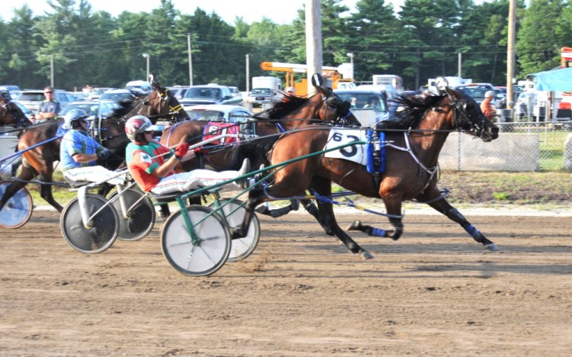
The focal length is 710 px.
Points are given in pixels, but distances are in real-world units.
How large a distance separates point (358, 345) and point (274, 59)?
59.0 metres

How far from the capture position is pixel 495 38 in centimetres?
5062

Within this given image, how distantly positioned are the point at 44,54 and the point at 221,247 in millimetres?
58126

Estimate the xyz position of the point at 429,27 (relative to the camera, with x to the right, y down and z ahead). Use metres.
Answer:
(10.44, -10.99, 51.97)

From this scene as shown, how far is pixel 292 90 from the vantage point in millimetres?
10547

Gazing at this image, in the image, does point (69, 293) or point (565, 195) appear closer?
point (69, 293)

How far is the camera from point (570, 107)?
75.4 feet

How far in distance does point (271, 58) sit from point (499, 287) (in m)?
58.6

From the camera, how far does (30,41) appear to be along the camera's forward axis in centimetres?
6431

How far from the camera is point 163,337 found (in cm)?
484

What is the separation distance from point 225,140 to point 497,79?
45746mm

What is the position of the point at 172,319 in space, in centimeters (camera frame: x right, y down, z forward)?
(-83, 104, 525)

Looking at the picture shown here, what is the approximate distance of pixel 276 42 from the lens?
7175 cm

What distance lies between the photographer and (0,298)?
19.3 ft

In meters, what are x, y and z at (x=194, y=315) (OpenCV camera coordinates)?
(-0.69, 1.03, 5.34)

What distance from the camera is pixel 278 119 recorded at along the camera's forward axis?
28.7 feet

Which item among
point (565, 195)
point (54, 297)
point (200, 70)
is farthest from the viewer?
point (200, 70)

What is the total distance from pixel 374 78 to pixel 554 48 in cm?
1461

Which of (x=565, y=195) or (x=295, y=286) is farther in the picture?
(x=565, y=195)

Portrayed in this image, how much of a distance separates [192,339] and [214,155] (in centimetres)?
367

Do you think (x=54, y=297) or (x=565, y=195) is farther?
(x=565, y=195)

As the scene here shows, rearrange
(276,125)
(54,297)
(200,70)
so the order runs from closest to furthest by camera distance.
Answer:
(54,297) < (276,125) < (200,70)

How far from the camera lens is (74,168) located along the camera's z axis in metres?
7.49
